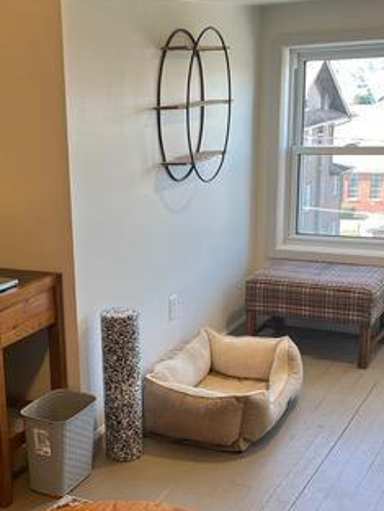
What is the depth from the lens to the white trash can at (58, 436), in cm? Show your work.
Opposite edges: (58, 388), (58, 497)
True size across the view ~ 40.9 cm
Size in pixels = 497 - 388 = 109 px
Focal length ~ 790 px
Depth = focal length * true size / size in pixels = 790 * 40.9 / 109 = 296.4 cm
